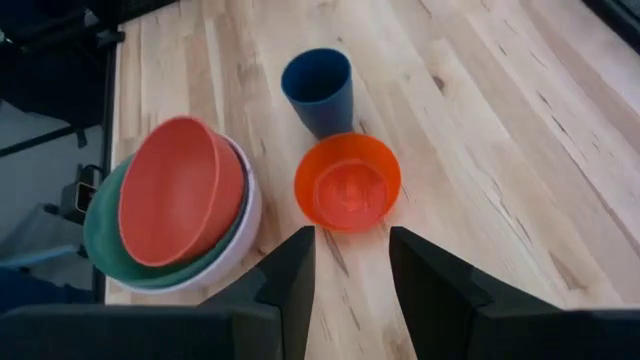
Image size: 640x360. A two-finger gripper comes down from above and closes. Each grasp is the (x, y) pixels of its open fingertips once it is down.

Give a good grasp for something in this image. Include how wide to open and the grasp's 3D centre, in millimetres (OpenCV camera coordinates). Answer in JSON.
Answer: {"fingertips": [[376, 174], [404, 164]], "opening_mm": 34, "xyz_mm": [80, -15, 380]}

